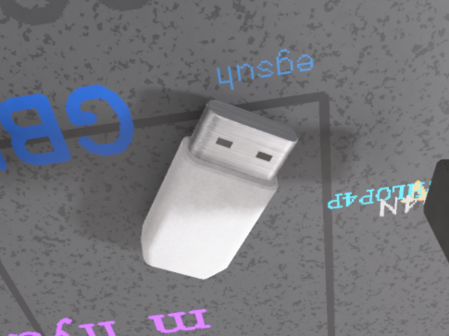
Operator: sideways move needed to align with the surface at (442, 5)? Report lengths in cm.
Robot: 4.7 cm right
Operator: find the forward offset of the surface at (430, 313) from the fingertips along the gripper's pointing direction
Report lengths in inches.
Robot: About 0.5 in
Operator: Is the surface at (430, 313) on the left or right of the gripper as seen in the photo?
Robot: Right
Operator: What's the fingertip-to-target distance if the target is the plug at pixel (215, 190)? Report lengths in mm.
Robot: About 5 mm
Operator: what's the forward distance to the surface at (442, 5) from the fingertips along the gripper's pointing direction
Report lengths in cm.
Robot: About 1.0 cm
